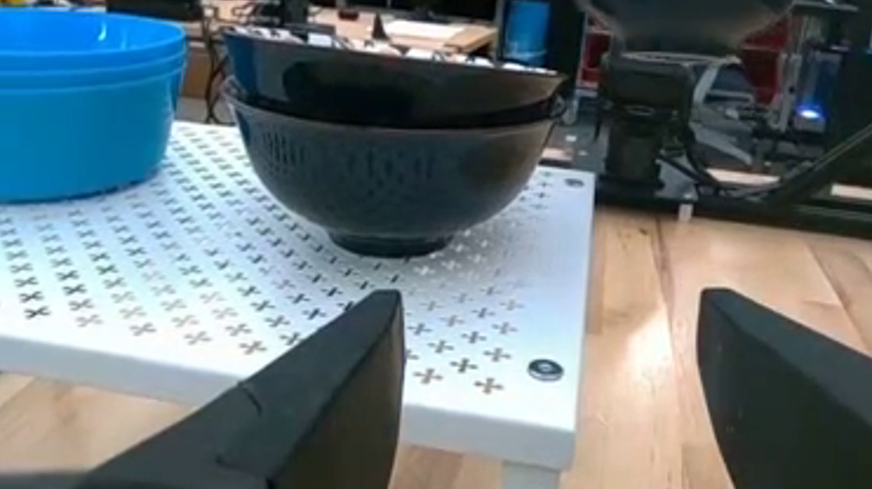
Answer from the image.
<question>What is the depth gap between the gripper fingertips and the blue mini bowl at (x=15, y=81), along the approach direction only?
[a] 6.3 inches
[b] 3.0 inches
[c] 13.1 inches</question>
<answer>[a]</answer>
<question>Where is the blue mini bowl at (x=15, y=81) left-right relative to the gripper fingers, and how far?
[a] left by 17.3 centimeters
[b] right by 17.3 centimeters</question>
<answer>[a]</answer>
